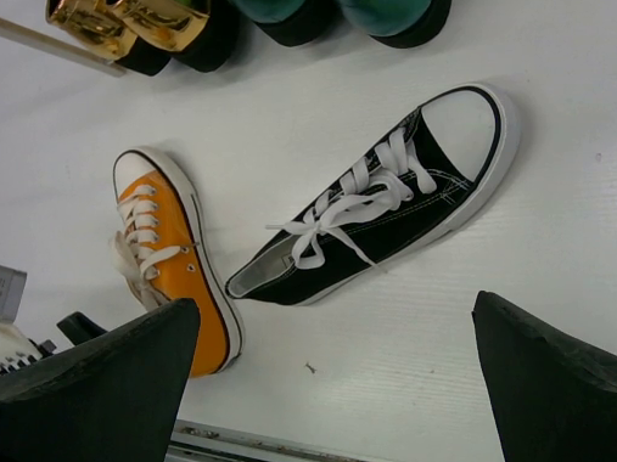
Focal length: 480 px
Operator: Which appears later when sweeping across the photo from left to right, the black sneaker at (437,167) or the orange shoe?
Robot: the black sneaker
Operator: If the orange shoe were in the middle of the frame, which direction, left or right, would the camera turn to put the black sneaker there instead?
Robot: right
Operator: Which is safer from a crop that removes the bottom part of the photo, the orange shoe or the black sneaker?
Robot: the black sneaker
